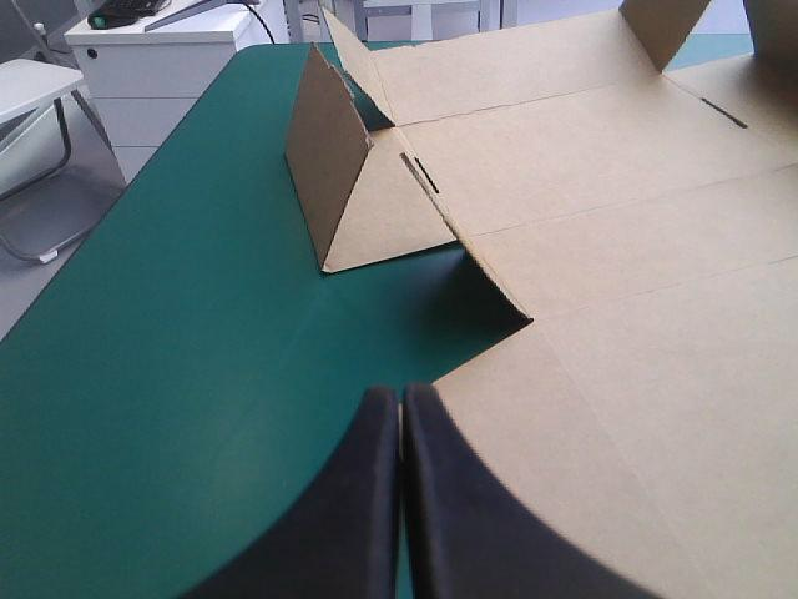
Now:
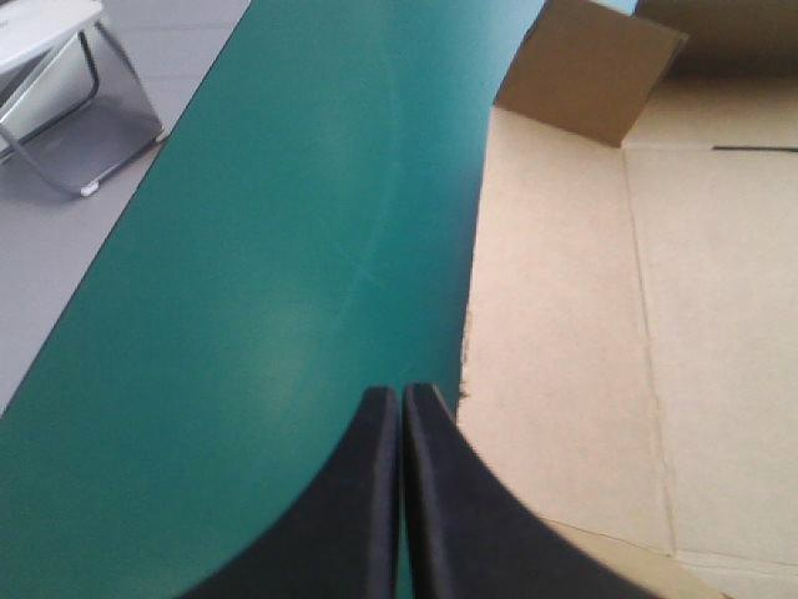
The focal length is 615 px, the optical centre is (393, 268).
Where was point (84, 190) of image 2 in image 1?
[42, 257]
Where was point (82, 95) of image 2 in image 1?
[51, 164]
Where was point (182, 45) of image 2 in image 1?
[158, 119]
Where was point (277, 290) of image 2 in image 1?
[234, 316]
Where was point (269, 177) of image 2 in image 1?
[234, 214]
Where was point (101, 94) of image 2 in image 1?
[71, 163]
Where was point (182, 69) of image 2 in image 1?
[156, 141]
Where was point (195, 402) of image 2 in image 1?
[139, 421]
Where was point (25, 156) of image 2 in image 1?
out of view
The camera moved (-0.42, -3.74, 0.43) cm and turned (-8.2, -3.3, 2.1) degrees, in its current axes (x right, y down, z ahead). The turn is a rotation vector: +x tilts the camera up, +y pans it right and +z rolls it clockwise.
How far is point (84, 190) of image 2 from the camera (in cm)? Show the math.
Same point in image 1: (42, 257)
Lens distortion: small
Corrected for the turn = (42, 257) rotated by (8.2, 3.3, -2.1) degrees = (82, 182)
Shift in y = 182 - 190 = -8 px, too small to triangulate
Depth by eye: about 214.3 cm
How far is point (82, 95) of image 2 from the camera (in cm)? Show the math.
Same point in image 1: (51, 164)
Lens distortion: small
Corrected for the turn = (51, 164) rotated by (8.2, 3.3, -2.1) degrees = (80, 87)
Shift in y = 87 - 95 = -8 px, too small to triangulate
Depth by eye: about 255.4 cm
